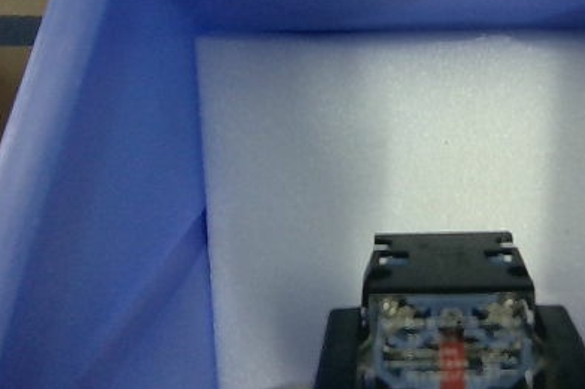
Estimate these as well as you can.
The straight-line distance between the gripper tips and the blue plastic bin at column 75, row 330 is 7.9cm.
